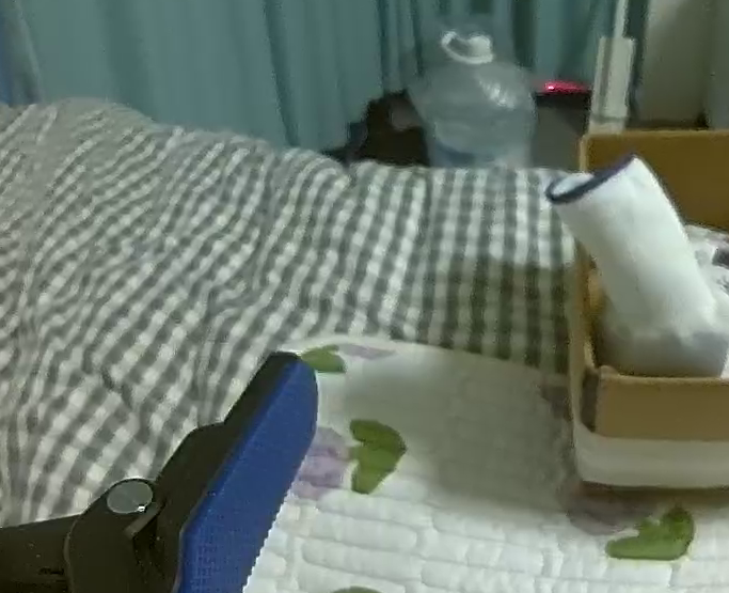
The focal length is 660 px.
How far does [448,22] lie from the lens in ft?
6.754

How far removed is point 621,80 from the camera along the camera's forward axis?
6.055 ft

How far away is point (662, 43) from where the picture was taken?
6.049 feet

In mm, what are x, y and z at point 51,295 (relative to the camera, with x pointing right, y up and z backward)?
(-239, -8, -461)

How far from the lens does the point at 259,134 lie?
155.3 centimetres

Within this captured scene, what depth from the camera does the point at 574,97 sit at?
2.106 meters

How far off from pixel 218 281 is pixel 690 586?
364 millimetres

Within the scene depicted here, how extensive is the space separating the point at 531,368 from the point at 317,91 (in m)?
1.549

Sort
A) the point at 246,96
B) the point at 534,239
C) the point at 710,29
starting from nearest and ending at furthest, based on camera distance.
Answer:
the point at 534,239
the point at 246,96
the point at 710,29

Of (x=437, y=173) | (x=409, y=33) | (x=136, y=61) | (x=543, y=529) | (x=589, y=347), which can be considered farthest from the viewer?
(x=409, y=33)

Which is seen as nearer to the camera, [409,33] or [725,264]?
[725,264]

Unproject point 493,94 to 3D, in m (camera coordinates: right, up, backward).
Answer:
(0.302, 0.481, -1.499)

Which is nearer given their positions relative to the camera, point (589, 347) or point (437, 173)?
point (589, 347)

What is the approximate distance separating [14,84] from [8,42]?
5.9cm

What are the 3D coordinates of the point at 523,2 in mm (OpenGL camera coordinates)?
(501, 966, -1972)

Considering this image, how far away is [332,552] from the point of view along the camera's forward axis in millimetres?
321

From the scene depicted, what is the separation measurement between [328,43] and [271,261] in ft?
4.859

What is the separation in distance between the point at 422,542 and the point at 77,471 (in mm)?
186

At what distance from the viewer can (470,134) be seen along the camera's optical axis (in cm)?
155.2

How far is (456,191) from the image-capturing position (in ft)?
1.712

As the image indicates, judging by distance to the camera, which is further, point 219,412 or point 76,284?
point 76,284

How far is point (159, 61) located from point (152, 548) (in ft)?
4.031

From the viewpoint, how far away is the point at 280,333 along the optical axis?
1.405 ft
